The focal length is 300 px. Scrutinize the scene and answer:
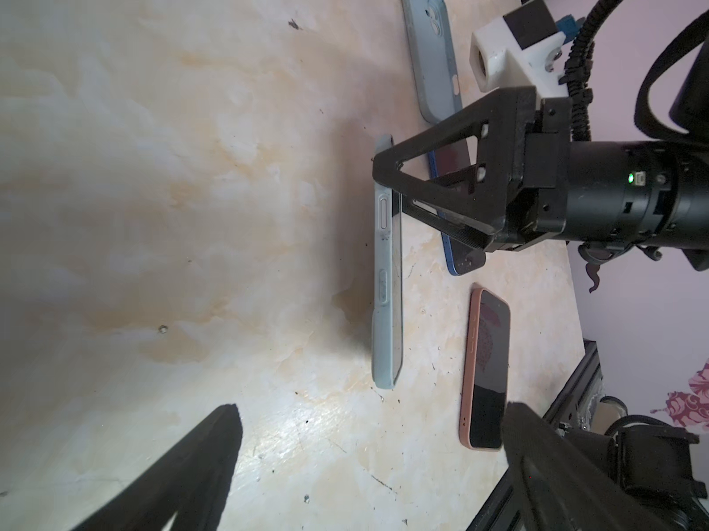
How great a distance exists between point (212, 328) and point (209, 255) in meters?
0.036

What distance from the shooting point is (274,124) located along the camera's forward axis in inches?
7.60

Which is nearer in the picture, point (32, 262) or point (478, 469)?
point (32, 262)

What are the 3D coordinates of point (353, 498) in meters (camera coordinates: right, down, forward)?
(0.000, 0.146, 0.205)

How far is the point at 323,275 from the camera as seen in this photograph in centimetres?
20.6

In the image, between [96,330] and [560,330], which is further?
[560,330]

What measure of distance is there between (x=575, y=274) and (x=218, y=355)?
2.436 feet

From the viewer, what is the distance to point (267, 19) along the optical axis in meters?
0.198

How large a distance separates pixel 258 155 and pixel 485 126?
132 millimetres

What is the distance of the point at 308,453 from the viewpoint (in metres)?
0.188

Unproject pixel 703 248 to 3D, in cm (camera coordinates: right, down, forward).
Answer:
(18.7, -0.8, 15.0)

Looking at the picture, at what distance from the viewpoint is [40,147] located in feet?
0.412

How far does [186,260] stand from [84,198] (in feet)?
0.148

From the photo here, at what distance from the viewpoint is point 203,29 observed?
17.1 cm

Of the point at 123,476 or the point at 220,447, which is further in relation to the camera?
the point at 123,476

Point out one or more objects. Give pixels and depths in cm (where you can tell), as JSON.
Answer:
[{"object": "pale grey phone case", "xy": [382, 275]}, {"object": "pale blue case", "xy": [435, 69], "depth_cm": 33.0}]

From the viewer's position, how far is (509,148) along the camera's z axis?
0.139 metres

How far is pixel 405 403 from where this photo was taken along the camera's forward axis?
24.6cm
